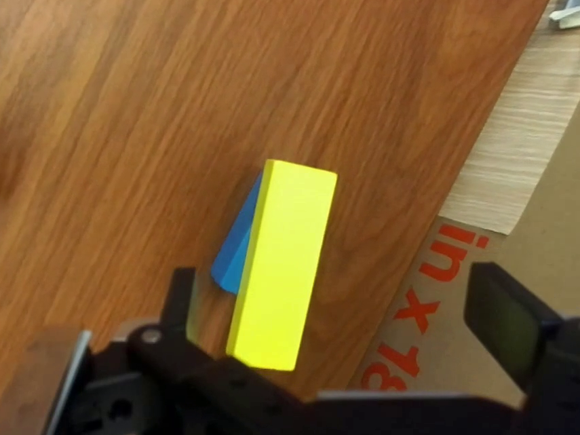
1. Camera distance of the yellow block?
20.1 cm
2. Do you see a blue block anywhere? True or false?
true
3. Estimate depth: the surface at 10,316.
21.7 cm
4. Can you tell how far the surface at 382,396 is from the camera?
9.8 cm
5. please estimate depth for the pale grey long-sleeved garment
no pale grey long-sleeved garment in view
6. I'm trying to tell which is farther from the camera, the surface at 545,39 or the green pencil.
not in frame
